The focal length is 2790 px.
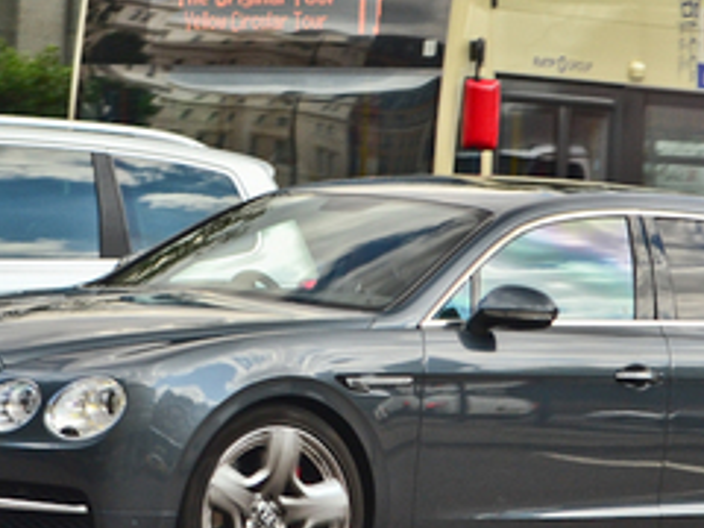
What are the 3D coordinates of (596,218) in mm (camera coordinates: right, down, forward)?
(826, -153, 9451)

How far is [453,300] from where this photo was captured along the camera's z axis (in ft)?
29.3

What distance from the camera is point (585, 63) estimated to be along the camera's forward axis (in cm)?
1649

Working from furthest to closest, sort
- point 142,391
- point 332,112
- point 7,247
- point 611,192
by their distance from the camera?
point 332,112
point 7,247
point 611,192
point 142,391

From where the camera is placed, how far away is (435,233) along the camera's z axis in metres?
9.20

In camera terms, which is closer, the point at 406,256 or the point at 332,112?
the point at 406,256

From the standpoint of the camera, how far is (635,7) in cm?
1685

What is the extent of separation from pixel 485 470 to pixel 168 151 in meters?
4.15

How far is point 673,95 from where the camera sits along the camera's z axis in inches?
672

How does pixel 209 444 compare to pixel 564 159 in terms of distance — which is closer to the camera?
pixel 209 444

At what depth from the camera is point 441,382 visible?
8749 mm

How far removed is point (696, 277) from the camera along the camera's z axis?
9.57 meters

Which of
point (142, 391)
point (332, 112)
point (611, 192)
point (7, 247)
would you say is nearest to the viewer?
point (142, 391)

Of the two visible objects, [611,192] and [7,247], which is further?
[7,247]

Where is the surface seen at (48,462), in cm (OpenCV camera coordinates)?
(-89, 58, 813)

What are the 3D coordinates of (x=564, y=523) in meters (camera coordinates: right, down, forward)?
(0.69, 0.84, 9.07)

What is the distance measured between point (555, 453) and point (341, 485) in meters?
0.84

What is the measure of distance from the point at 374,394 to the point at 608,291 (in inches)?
44.5

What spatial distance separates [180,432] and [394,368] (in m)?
0.80

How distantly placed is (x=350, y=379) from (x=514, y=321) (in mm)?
630

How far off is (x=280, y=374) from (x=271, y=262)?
1.03m

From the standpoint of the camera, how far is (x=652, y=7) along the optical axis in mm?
16969

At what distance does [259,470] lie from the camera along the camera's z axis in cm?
840
